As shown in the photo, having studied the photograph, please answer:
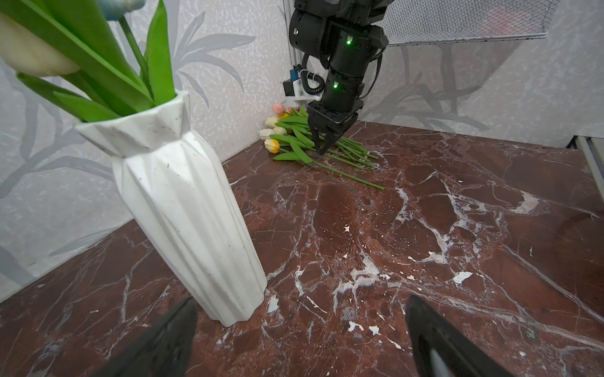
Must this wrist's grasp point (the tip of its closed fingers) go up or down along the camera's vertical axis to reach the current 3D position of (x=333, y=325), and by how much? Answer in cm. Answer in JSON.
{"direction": "down", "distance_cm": 10.0}

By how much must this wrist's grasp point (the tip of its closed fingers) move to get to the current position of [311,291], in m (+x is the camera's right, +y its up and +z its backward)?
(0.015, -0.078, -0.187)

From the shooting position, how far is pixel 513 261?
276 mm

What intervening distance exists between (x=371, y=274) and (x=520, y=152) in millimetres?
437

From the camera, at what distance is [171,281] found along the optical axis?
0.322m

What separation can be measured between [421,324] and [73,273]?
0.519m

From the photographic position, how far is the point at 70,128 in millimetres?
376

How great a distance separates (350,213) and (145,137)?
0.317 meters

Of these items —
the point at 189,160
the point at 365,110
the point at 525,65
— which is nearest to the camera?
the point at 189,160

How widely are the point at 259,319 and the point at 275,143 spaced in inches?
16.07

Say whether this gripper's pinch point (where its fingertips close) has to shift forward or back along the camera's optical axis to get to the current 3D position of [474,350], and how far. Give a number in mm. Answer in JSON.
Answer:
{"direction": "back", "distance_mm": 32}

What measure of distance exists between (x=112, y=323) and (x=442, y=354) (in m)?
0.388

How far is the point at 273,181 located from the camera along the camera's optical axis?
48.5 centimetres

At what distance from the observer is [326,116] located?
1.158 feet

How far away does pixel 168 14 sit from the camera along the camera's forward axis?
1.463 feet

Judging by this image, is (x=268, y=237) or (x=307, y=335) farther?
(x=268, y=237)

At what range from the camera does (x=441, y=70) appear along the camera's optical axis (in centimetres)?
54.2

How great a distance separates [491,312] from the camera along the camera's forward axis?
235 mm

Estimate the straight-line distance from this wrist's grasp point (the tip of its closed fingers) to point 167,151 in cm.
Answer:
12.8

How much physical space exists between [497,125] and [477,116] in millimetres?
50

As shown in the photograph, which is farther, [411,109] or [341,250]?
[411,109]

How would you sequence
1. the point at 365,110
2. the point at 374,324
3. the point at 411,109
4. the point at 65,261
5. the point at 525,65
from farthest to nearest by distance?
the point at 365,110, the point at 411,109, the point at 525,65, the point at 65,261, the point at 374,324

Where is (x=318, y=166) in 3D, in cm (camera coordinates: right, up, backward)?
(4.2, 4.7, -50.6)

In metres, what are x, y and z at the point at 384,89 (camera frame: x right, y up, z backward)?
(0.255, 0.281, -0.646)

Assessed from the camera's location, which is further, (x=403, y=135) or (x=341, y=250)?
(x=403, y=135)

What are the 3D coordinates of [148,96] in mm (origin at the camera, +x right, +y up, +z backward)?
(-94, 53, -130)

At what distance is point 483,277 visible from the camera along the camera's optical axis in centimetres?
26.5
